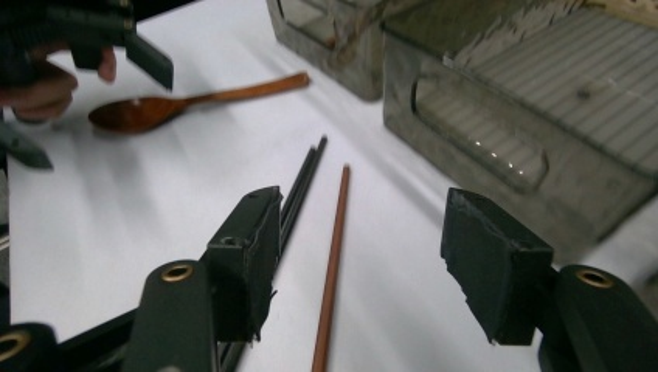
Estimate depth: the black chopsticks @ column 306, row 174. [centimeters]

23.0 centimeters

